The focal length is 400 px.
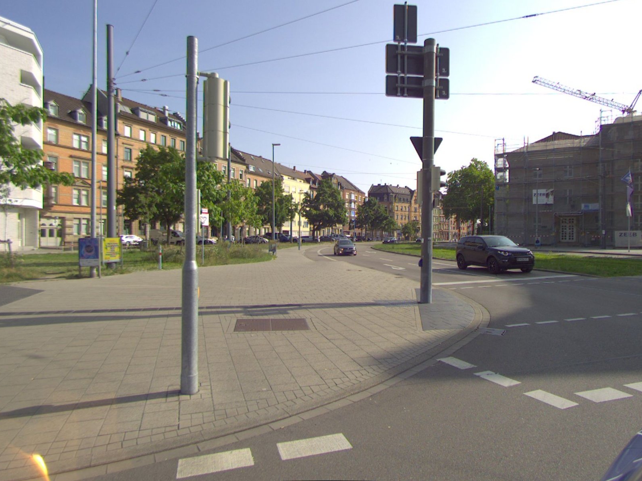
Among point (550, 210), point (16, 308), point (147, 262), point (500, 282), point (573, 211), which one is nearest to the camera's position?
point (16, 308)

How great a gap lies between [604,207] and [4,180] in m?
56.0

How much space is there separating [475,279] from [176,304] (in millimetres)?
10639

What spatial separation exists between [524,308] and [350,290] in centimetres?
440

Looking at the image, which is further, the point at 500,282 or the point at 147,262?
the point at 147,262

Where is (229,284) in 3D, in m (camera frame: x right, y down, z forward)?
(-2.67, 1.24, 11.69)

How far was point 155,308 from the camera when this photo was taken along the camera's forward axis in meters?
8.06

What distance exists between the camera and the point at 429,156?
30.9 feet

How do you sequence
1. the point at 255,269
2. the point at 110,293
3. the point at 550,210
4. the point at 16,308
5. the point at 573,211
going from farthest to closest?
the point at 550,210 → the point at 573,211 → the point at 255,269 → the point at 110,293 → the point at 16,308

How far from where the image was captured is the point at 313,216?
75.9m

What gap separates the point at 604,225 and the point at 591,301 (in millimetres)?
46890

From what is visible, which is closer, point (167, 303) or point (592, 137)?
point (167, 303)

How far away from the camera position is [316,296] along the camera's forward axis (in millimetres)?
9839

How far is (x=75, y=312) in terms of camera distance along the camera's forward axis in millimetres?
7546

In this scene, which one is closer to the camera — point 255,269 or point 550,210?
point 255,269

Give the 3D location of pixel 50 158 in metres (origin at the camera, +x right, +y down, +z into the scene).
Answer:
(-34.23, -9.96, 51.15)

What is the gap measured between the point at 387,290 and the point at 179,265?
33.3 ft

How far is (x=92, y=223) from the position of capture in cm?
1303

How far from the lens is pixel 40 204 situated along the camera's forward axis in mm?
43709

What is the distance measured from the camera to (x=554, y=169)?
5236 centimetres

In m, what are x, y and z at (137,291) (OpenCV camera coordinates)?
(-4.60, 1.24, 10.15)

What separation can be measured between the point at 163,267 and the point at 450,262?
52.5ft

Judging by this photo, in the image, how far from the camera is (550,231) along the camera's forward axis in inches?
2068
